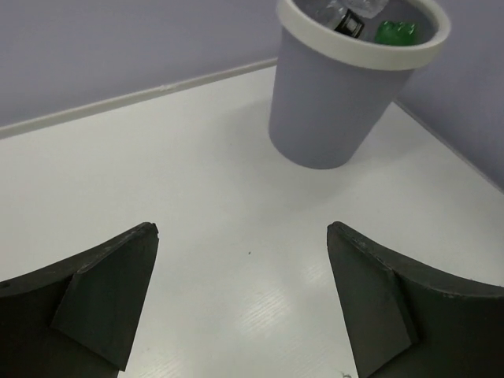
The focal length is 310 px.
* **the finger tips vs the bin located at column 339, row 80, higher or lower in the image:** Lower.
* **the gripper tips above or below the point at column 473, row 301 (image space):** Above.
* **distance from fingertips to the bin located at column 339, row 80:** 14.1 inches.
